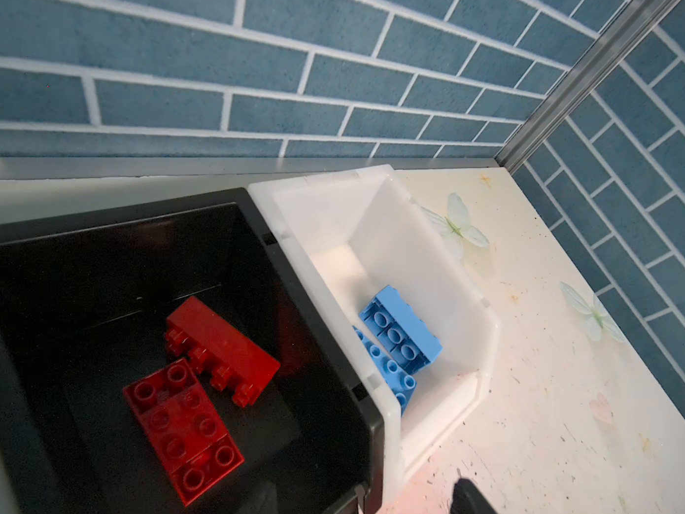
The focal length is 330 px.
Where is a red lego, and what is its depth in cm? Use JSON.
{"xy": [202, 336], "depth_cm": 18.4}
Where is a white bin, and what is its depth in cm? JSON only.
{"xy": [356, 238], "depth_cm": 29.9}
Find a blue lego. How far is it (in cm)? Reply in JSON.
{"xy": [389, 316], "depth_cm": 26.0}
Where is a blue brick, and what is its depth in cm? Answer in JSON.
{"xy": [34, 102], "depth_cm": 21.4}
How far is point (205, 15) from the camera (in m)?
0.22
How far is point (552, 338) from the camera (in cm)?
38.7
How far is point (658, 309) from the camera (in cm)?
48.1
